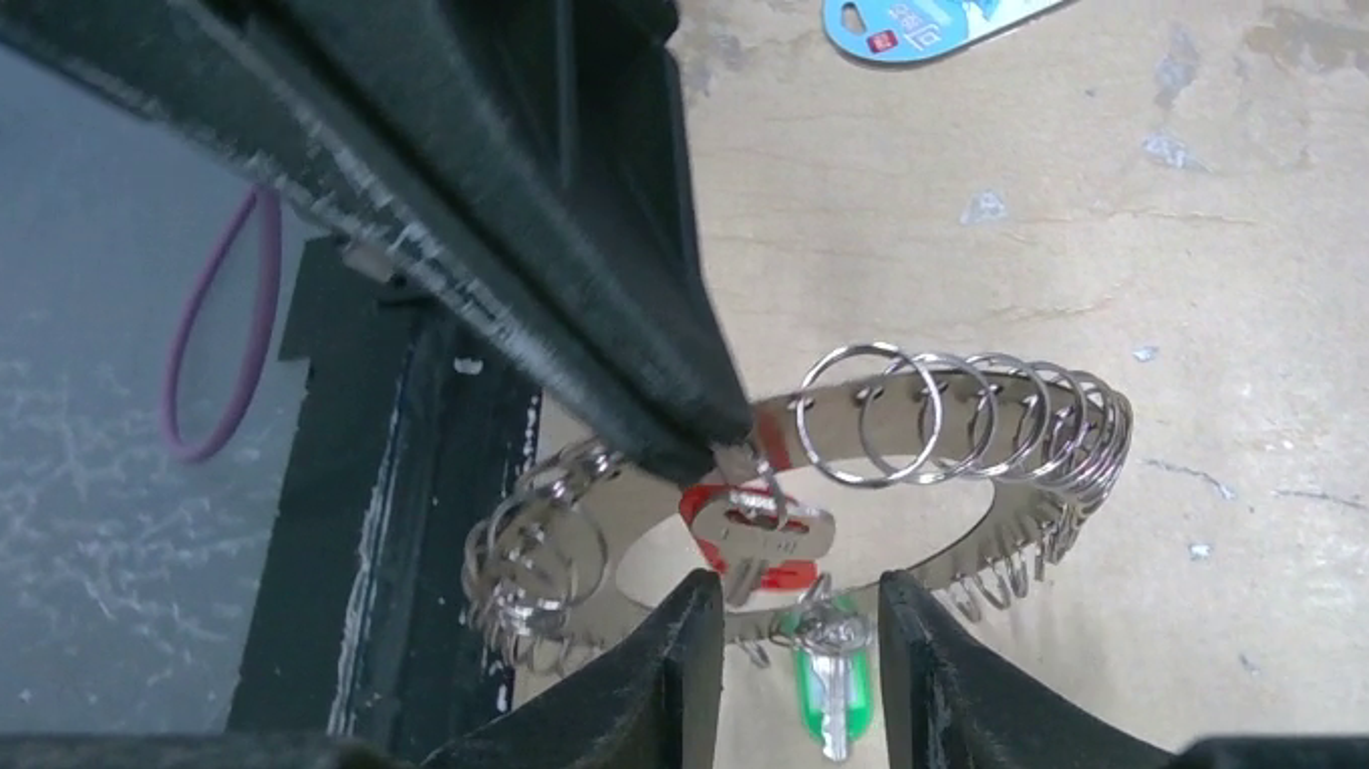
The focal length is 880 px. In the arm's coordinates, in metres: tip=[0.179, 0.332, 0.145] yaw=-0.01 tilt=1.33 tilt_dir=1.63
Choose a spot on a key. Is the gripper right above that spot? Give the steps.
Key: at (759, 544)
Where the gripper would land: (912, 721)
Error right in the picture ≈ -0.010 m
Error up in the picture ≈ 0.011 m
Picture right, in the arm's axes = (cos(yaw), sin(yaw)) = (cos(-0.01), sin(-0.01)) = (1.000, -0.010)
Picture up, in the arm's axes = (-sin(yaw), cos(yaw)) = (0.010, 1.000)
Move = error right * picture right + error up * picture up = -0.010 * (1.000, -0.010) + 0.011 * (0.010, 1.000) = (-0.010, 0.011) m
New position = tip + move = (0.179, 0.332) + (-0.010, 0.011) = (0.169, 0.343) m
Length of the move = sqrt((-0.010)^2 + 0.011^2) = 0.015 m
Lined up (within 0.02 m)? 0.015 < 0.02, so yes
